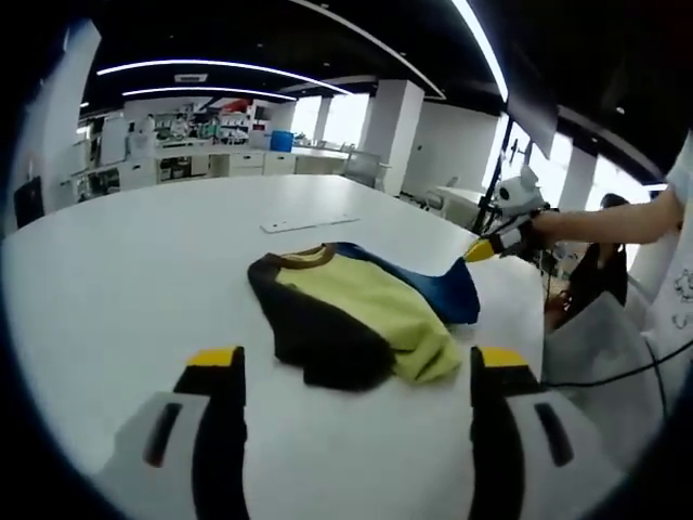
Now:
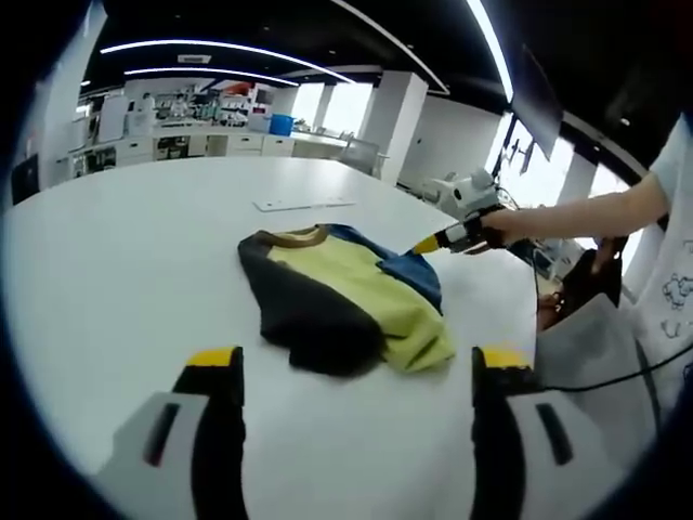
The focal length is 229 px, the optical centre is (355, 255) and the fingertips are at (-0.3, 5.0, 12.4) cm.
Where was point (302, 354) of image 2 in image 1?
[315, 373]
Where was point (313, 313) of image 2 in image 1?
[323, 334]
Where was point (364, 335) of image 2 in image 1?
[373, 351]
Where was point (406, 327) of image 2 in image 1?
[413, 341]
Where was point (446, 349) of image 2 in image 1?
[453, 359]
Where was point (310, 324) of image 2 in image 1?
[321, 344]
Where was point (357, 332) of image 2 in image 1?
[366, 348]
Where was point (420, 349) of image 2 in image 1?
[427, 361]
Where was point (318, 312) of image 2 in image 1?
[328, 332]
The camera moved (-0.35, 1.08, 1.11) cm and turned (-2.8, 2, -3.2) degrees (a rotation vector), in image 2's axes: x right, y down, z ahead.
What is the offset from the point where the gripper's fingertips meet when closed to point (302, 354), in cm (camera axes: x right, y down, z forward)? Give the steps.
Match in image 1: (315, 373)
Lens distortion: too large to triangulate
Depth by eye ≈ 19.8 cm
Right of the camera ≈ -5.0 cm
Down from the camera ≈ 9.4 cm
Offset = (right, down, depth) - fingertips = (-5.0, 9.4, 19.8) - (-0.3, 5.0, 12.4) = (-4.7, 4.4, 7.4) cm
Would closing now pinch that exact spot? no
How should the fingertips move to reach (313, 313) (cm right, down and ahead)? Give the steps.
Match in image 1: (323, 334)
Lens distortion: small
With the camera's turn undone = (323, 334) rotated by (2.8, -2, 3.2) degrees = (311, 320)
Parallax in y = 320 - 313 = 7 px, too small to triangulate
Depth by eye ≈ 21.0 cm
Right of the camera ≈ -4.0 cm
Down from the camera ≈ 5.5 cm
Offset = (right, down, depth) - fingertips = (-4.0, 5.5, 21.0) - (-0.3, 5.0, 12.4) = (-3.7, 0.5, 8.6) cm
Would closing now pinch that exact spot? no
